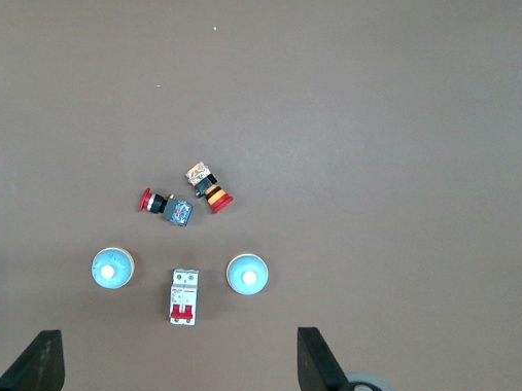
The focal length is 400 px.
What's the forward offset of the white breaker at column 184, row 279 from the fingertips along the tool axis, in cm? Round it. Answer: ~41 cm.
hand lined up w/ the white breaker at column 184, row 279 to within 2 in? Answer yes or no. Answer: No.
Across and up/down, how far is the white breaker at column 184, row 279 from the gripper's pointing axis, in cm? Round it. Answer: Left: 2 cm, down: 12 cm.
